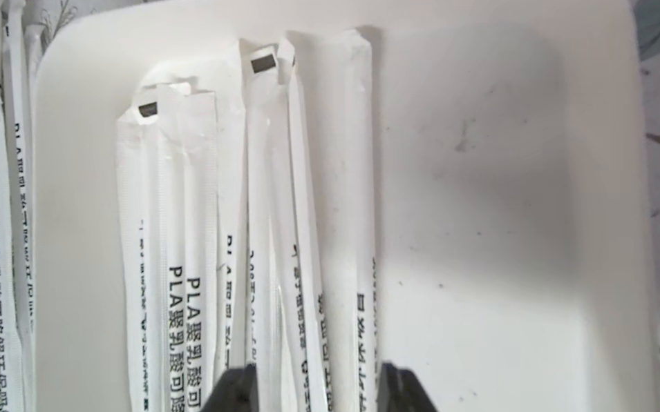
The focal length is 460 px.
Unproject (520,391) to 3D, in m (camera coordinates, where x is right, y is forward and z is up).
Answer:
(0.059, 0.156, -0.052)

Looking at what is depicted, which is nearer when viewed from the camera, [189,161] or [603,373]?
[603,373]

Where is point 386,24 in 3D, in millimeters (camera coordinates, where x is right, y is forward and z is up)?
(20, 155, 59)

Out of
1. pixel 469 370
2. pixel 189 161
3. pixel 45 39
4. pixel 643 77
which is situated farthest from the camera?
pixel 45 39

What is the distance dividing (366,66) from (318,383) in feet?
0.351

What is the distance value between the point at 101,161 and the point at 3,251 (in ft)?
0.246

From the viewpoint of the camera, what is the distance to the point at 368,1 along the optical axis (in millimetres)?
140

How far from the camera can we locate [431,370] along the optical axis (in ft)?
0.538

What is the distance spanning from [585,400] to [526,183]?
0.062 m

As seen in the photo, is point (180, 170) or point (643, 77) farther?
point (180, 170)

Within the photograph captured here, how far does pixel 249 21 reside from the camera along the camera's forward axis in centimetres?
15.3

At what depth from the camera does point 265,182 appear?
0.578 feet

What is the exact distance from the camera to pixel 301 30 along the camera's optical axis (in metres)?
0.162

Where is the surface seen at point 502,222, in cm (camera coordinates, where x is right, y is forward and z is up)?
(5.5, 15.3, -0.4)

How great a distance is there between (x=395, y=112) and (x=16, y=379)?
0.663ft

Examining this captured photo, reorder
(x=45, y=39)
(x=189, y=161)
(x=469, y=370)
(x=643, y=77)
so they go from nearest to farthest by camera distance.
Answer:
1. (x=643, y=77)
2. (x=469, y=370)
3. (x=189, y=161)
4. (x=45, y=39)

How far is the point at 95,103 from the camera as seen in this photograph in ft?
0.586

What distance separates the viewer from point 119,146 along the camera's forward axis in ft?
0.623

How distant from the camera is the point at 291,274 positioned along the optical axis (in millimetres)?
176

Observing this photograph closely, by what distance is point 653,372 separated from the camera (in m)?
0.129

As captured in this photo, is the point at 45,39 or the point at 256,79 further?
the point at 45,39

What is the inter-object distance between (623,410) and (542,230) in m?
0.051

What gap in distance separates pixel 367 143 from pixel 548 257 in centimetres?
6.6
